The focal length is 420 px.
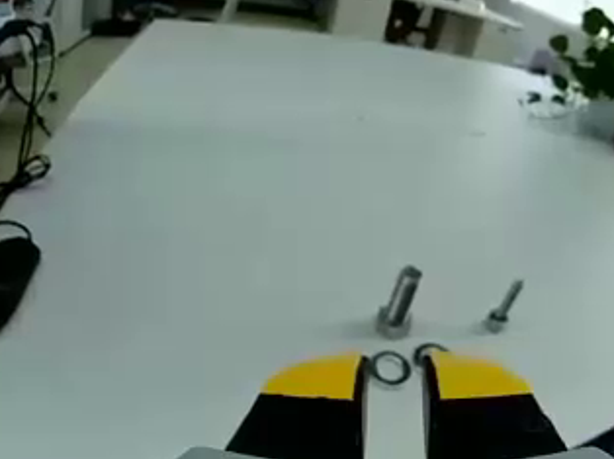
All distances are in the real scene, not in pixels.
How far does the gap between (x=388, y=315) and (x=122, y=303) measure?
233 millimetres

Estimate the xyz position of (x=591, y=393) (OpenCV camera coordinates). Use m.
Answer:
(0.252, 0.166, 0.299)

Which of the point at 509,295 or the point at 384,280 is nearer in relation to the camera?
the point at 509,295

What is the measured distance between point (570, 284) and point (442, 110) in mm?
501

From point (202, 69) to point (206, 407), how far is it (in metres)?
0.697

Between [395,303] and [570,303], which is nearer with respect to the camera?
[395,303]

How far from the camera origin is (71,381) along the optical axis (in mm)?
270

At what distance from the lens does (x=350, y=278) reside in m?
0.402

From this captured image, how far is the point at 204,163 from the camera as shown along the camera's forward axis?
0.524 metres

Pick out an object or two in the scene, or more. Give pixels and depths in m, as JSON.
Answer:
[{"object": "steel threaded stud", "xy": [401, 299], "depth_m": 0.331}, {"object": "white table", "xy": [264, 165], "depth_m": 0.542}, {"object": "smaller bolt", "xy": [505, 305], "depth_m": 0.345}]

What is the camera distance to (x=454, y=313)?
0.376m

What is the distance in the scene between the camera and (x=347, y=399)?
8.5 cm

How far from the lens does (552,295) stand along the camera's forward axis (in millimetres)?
404

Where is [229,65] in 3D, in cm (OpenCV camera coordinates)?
(-17.6, -34.2, 83.0)

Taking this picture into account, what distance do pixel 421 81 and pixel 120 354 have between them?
0.904 meters

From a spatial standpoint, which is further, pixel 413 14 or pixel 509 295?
pixel 413 14

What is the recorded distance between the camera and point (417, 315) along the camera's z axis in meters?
0.373

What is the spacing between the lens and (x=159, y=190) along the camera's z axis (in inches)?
18.39
